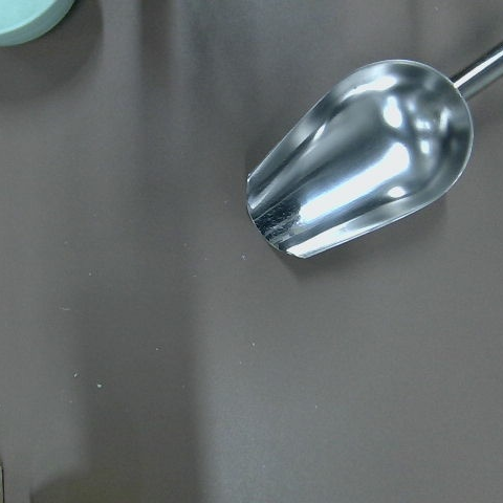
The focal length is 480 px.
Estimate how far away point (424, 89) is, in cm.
31.2
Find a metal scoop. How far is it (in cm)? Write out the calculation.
Position in the image: (361, 157)
Edge pixels: (357, 70), (421, 208)
Size in pixels = √((421 − 357)² + (208 − 70)²) = 152 px
Physical size ≈ 10.0 cm
Depth = focal length × physical size ÷ size in pixels = 480 × 10.0 ÷ 152 = 31.6 cm
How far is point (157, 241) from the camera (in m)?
0.363
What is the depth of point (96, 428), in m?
0.362
